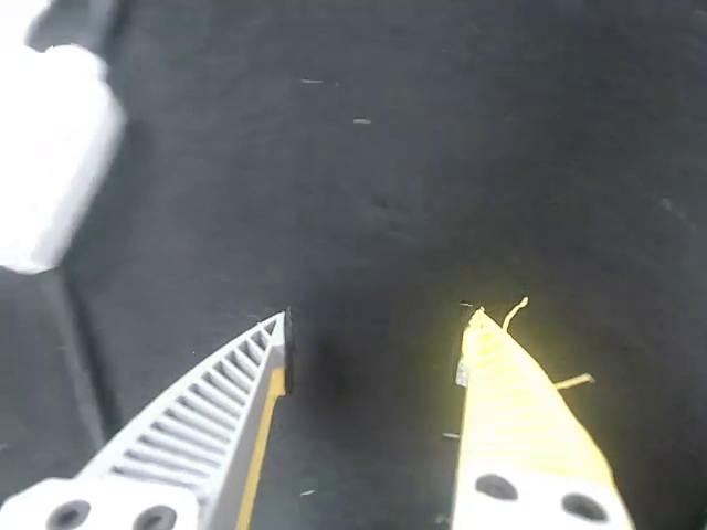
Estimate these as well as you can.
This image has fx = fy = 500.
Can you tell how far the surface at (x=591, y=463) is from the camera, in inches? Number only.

3.0

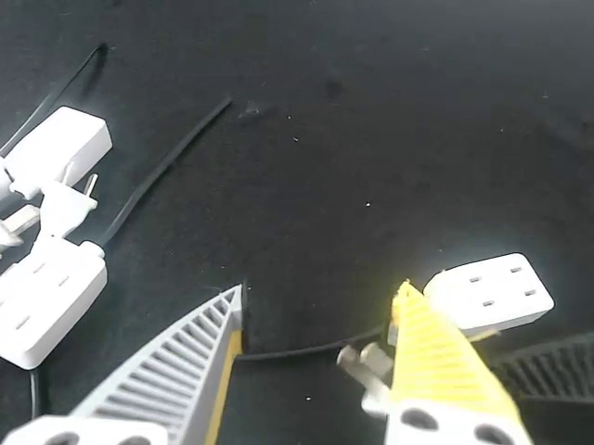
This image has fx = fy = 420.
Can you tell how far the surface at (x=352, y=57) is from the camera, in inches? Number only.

12.4

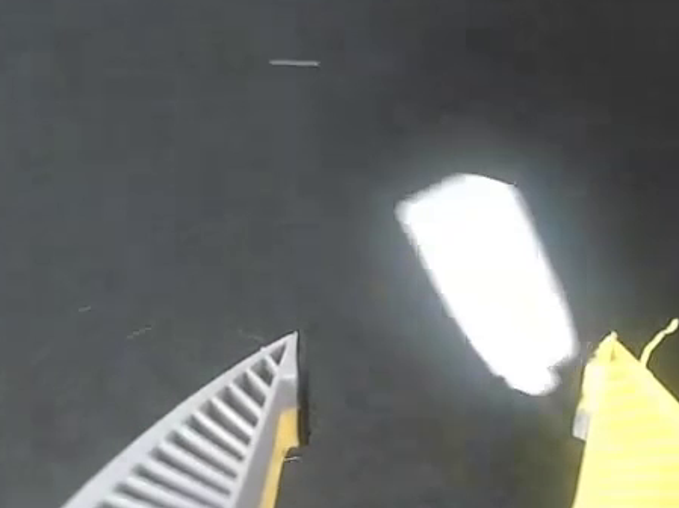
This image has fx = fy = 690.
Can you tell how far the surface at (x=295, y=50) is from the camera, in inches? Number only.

7.4

